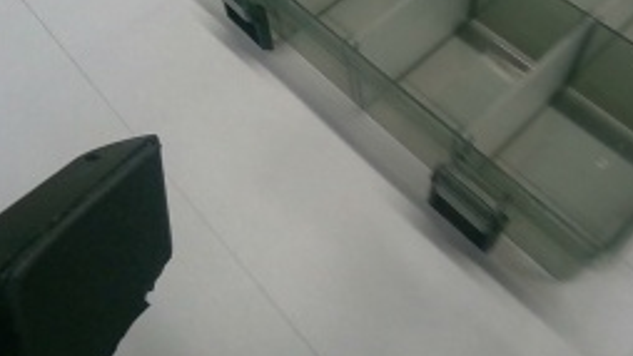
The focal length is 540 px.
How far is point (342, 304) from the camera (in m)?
0.176
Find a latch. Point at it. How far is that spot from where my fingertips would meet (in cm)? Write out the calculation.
Where the fingertips would meet: pixel (420, 160), depth ≈ 11.2 cm
Latch: pixel (464, 205), depth ≈ 16.4 cm
Ahead = object depth − fingertip depth = 16.4 − 11.2 = 5.2 cm
Right of the fingertips ≈ 1.7 cm
Down from the fingertips ≈ 1.7 cm
Distance = √(ahead² + right² + down²) = √(5.2² + 1.7² + 1.7²) = 5.7 cm
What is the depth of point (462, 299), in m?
0.175
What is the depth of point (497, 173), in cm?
15.1
